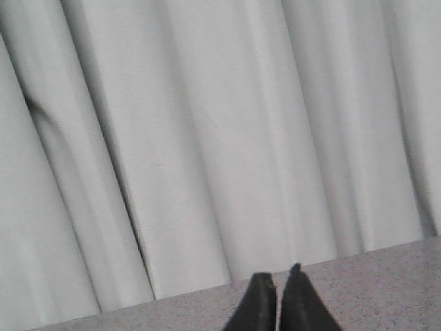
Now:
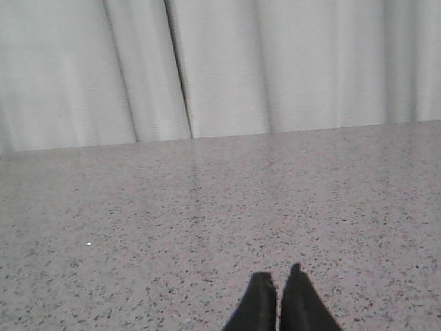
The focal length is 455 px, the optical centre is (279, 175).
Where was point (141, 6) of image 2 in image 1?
[96, 190]
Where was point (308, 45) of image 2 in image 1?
[257, 198]
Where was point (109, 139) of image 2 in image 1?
[72, 315]
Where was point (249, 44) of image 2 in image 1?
[202, 207]
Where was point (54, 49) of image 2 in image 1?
[12, 239]
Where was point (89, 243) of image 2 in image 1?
out of view
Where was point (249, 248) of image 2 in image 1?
out of view
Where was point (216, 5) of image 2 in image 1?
[167, 179]
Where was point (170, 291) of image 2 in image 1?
out of view
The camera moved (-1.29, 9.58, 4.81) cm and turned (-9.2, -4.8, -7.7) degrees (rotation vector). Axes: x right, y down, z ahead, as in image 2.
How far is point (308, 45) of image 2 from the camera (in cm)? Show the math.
In image 1: (257, 198)
Lens distortion: small
With the camera's turn undone = (257, 198) rotated by (9.2, 4.8, 7.7) degrees = (297, 124)
Shift in y = 124 - 45 = 79 px
Pixels from centre = 124 - 175 = -51 px
Depth = (focal length · move down - pixels from centre · move ahead) / shift = (455 · 9.58 - (-51) · 4.81) / 79 = (4358.9 - (-245.31)) / 79 = 4604.21 / 79 = 58.3 cm
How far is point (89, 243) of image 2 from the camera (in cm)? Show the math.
In image 1: out of view, so can't triangulate
Depth by eye ≈ 35.6 cm
